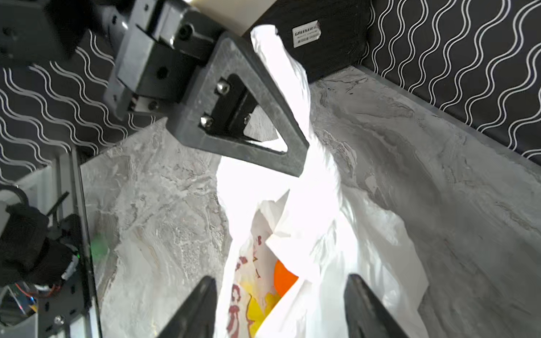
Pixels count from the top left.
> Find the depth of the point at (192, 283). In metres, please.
0.411 metres
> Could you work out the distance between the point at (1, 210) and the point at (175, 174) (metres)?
0.249 metres
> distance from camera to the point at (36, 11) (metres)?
0.136 metres
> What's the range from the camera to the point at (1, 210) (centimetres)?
35.2 centimetres
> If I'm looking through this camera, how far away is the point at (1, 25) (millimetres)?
143 millimetres
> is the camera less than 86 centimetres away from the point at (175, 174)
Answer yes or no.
Yes
